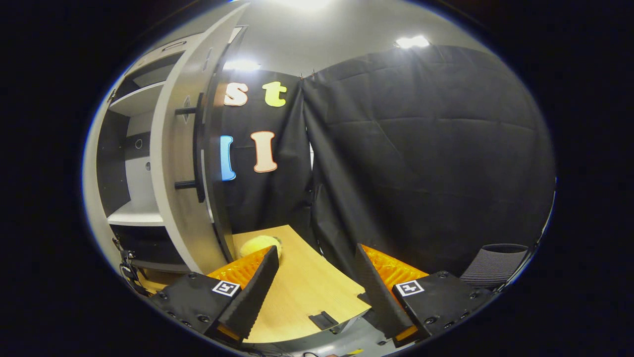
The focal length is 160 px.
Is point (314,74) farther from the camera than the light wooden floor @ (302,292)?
Yes.
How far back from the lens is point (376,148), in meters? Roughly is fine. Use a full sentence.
In this image, the depth of point (376,148) is roughly 0.71 meters.
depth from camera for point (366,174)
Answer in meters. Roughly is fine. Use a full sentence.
The depth of point (366,174) is 0.78 meters.
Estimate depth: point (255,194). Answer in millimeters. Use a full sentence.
From the viewpoint of this photo, point (255,194) is 975 millimeters away.
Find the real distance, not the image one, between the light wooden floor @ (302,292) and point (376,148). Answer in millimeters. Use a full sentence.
Measured point to point, the light wooden floor @ (302,292) and point (376,148) are 778 millimeters apart.
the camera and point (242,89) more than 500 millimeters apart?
Yes.
